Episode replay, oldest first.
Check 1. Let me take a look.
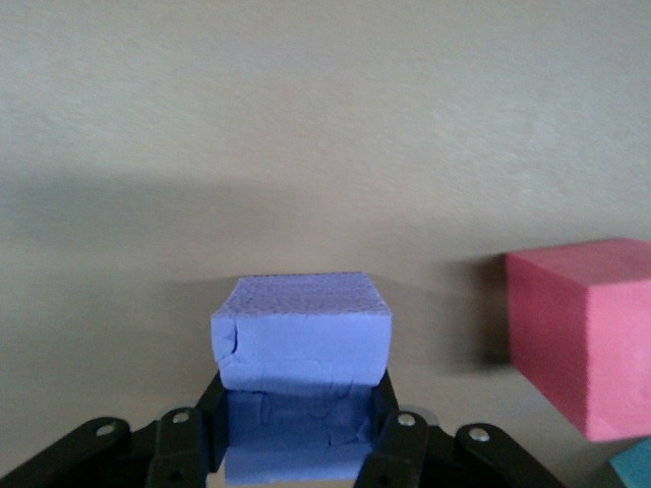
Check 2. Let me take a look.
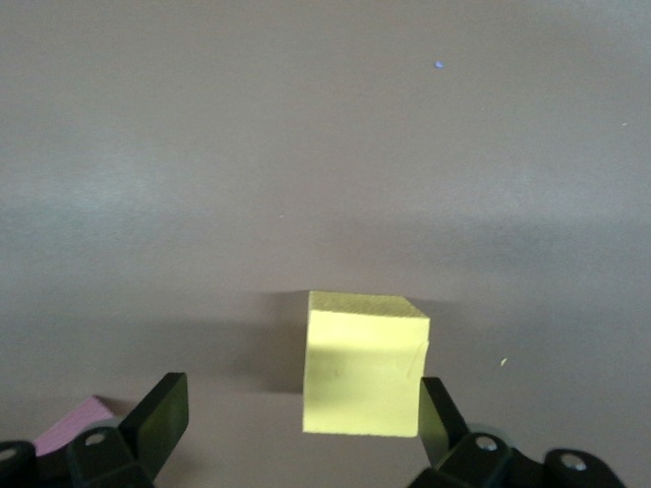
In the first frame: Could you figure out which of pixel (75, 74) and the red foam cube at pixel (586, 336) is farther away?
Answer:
Pixel (75, 74).
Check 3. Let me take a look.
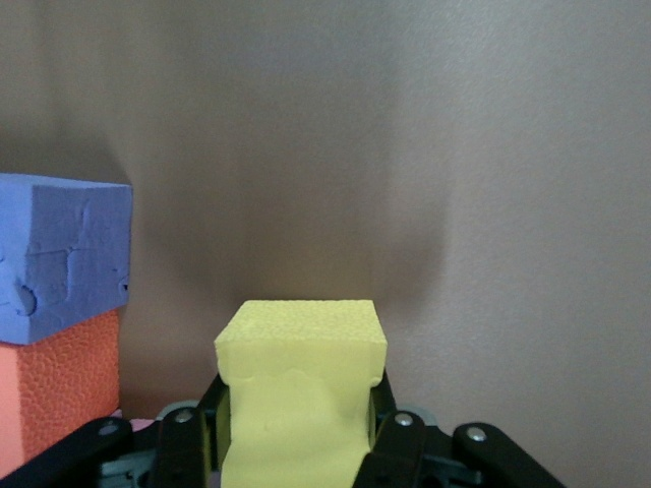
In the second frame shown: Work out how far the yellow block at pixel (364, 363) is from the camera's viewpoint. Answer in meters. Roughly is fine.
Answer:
About 0.20 m.
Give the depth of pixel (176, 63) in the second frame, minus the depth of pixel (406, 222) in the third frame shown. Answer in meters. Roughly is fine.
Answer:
0.06 m.
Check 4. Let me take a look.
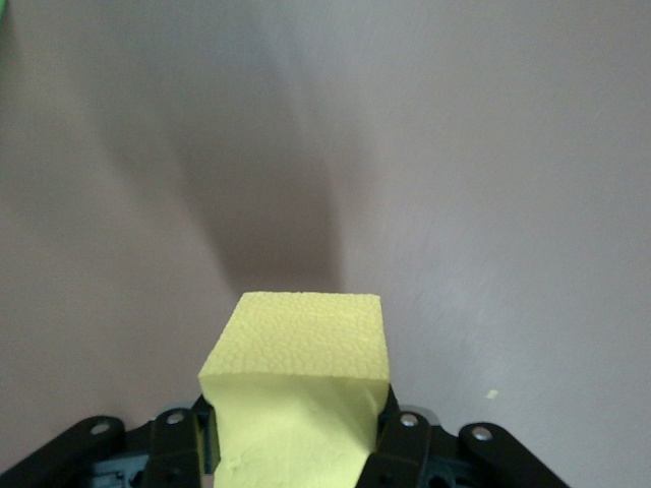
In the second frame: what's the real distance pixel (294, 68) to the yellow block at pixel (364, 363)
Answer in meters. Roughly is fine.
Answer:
About 0.18 m.
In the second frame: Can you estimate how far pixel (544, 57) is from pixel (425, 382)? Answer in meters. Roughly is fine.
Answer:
About 0.22 m.
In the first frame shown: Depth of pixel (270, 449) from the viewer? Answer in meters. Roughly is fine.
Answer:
About 0.14 m.
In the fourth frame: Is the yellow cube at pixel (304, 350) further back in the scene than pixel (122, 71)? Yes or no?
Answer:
No.
